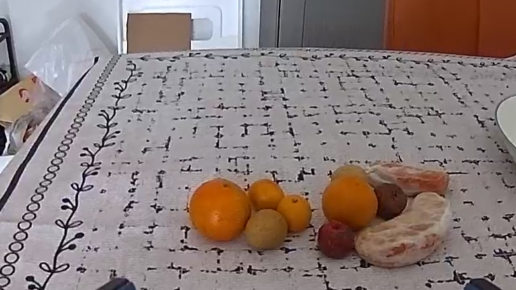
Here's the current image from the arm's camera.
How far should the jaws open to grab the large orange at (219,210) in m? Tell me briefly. About 0.040 metres.
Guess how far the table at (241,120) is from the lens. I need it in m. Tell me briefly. Roughly 0.453 metres from the viewpoint.
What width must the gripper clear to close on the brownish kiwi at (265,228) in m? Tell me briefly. Probably around 0.026 metres.
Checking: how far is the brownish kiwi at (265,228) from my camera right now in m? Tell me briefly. 0.307 metres from the camera.
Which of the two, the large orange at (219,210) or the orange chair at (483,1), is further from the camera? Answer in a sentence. The orange chair is farther.
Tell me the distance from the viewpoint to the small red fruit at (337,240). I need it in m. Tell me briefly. Looks like 0.307 metres.
